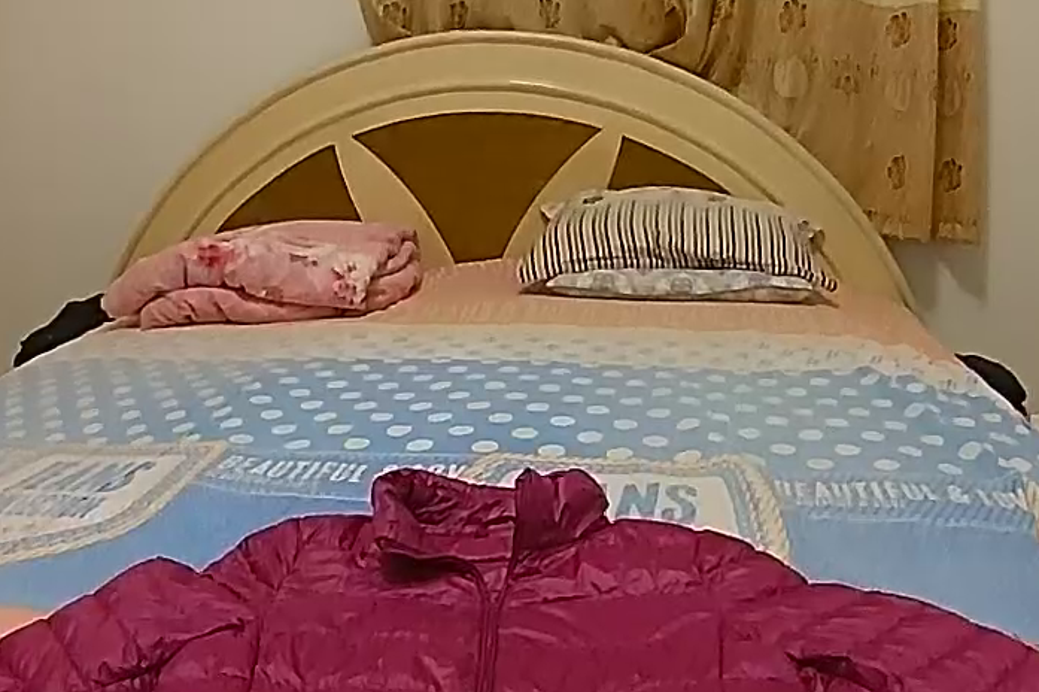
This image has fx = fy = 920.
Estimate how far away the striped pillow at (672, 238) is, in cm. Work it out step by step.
Physical span ≈ 55.5 cm
Endpoints: (540, 237), (819, 240)
Span in the image = √((819 − 540)² + (240 − 237)²) = 279 px
Distance = focal length × physical span / span in the image = 920 × 55.5 / 279 = 183.0 cm
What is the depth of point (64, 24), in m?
1.911
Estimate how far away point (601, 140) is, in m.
1.928
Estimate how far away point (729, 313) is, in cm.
160.1
